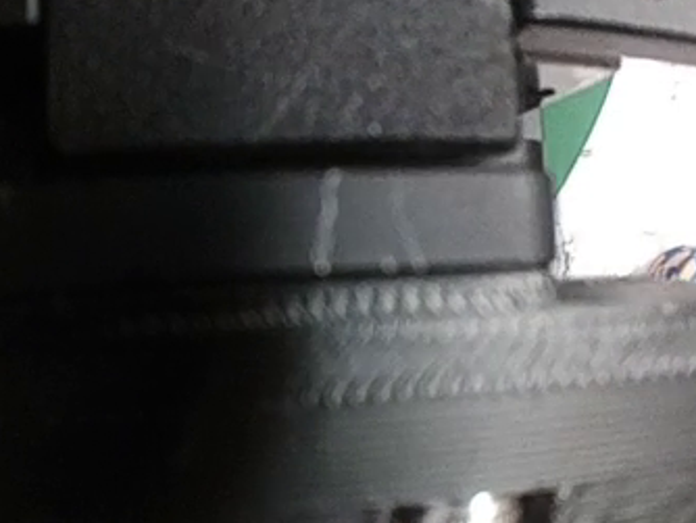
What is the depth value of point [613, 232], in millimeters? It's 250 millimeters away.
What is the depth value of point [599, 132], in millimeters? It's 253 millimeters away.
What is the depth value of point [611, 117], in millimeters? It's 254 millimeters away.
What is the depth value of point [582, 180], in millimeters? It's 252 millimeters away.
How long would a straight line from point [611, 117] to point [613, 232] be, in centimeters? Around 4.4 centimeters.
